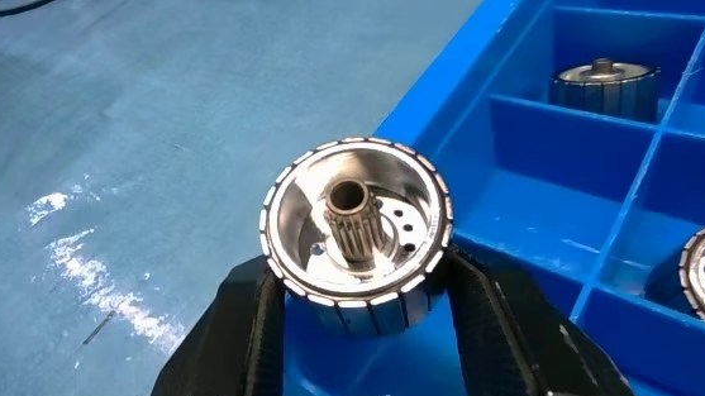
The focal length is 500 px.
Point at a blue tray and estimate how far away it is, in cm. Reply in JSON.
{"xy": [585, 195], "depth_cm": 17.9}
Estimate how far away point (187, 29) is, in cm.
38.0
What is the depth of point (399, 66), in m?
0.29
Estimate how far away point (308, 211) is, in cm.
10.7
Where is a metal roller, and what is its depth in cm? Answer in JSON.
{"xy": [357, 216], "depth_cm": 9.2}
